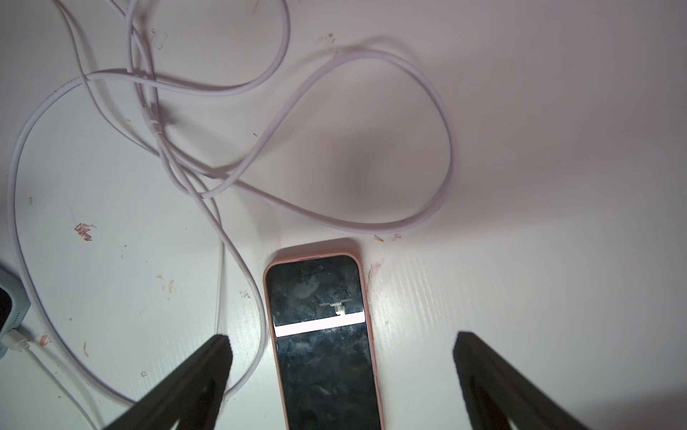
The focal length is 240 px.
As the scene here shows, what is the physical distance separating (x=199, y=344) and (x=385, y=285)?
0.156m

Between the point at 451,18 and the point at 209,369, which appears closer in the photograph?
the point at 209,369

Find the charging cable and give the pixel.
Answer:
[14, 341]

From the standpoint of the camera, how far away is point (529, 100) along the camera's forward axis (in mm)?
172

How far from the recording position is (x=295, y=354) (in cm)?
18.3

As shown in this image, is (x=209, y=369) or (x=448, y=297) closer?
(x=209, y=369)

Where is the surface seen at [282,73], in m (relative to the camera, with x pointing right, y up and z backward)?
(-0.042, 0.096, -0.179)

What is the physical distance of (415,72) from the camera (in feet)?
0.574

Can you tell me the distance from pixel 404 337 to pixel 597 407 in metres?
0.152

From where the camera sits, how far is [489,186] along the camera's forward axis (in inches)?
6.95

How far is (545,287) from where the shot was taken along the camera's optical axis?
0.585 feet

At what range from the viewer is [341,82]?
178 mm

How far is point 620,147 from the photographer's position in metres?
0.171

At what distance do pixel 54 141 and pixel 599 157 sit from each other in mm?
413

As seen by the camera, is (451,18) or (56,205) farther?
(56,205)

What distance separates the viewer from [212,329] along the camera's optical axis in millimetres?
193

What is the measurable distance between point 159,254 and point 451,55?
0.866 feet

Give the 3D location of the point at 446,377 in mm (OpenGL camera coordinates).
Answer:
(83, -119, -186)
